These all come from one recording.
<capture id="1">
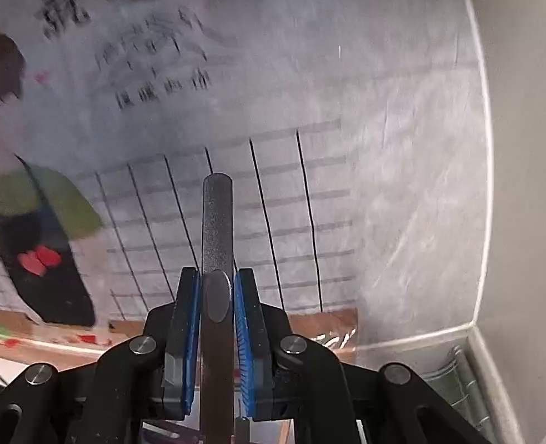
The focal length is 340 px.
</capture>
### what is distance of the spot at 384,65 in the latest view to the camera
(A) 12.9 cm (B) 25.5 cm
(B) 25.5 cm

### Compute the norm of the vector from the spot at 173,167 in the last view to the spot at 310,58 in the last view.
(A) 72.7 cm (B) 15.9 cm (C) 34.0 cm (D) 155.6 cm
(B) 15.9 cm

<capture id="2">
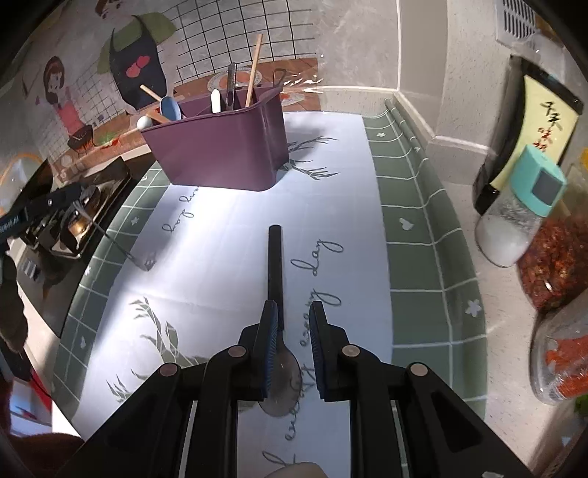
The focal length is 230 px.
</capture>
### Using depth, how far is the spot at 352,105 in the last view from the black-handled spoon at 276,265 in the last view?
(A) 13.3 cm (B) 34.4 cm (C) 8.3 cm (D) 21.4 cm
(B) 34.4 cm

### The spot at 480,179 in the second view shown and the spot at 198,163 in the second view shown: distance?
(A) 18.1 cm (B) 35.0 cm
(B) 35.0 cm

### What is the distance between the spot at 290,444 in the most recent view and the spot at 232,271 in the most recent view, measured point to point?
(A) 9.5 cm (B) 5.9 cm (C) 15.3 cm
(C) 15.3 cm

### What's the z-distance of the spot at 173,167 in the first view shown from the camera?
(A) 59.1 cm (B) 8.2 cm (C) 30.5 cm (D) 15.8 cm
(C) 30.5 cm

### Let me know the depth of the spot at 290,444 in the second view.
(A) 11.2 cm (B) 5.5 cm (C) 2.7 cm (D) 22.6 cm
(A) 11.2 cm

